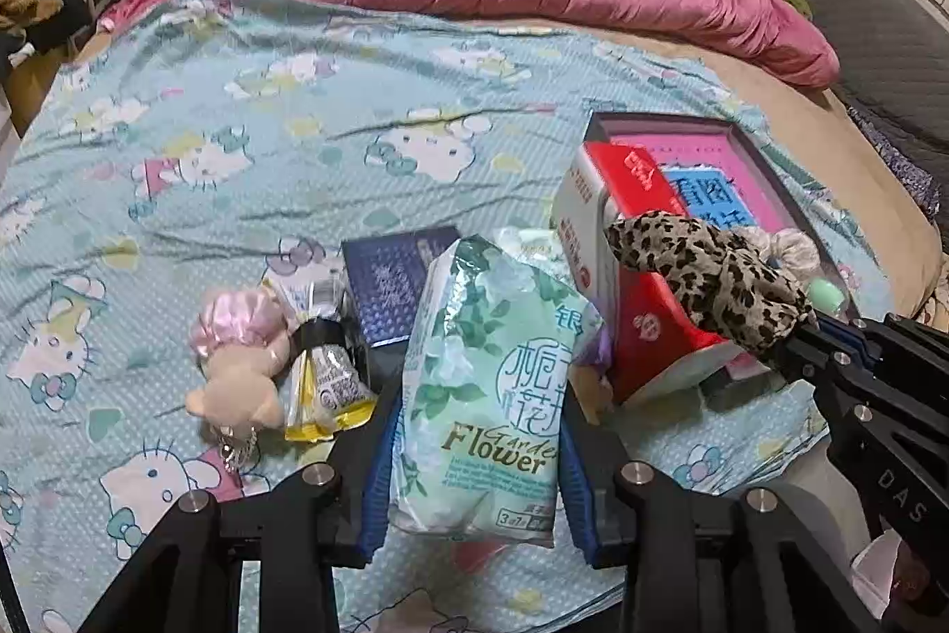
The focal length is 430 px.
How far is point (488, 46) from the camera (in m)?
0.50
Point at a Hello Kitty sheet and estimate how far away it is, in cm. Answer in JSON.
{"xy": [241, 145], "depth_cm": 32.2}
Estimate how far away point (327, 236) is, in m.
0.30
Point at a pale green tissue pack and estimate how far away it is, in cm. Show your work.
Pixel: (484, 388)
Endpoints: (402, 375), (561, 411)
Size in pixels = sqrt((561 - 402)**2 + (411 - 375)**2) = 163 px
Real size ~ 4.0 cm
Distance from the camera = focal length * real size / size in pixels = 430 * 4.0 / 163 = 10.6 cm
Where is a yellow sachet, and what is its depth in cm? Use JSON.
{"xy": [328, 388], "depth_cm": 22.2}
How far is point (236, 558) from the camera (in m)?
0.06
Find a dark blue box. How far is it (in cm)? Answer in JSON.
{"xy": [394, 277], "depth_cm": 23.0}
